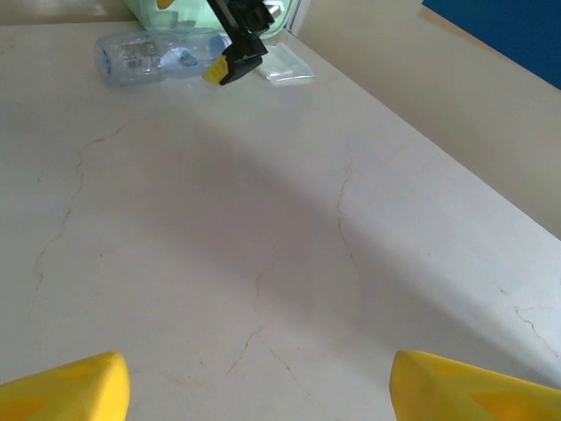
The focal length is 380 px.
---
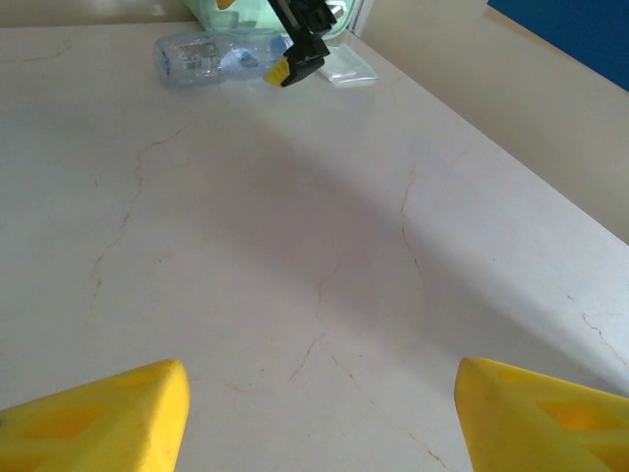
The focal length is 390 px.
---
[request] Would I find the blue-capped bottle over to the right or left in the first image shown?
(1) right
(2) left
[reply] 2
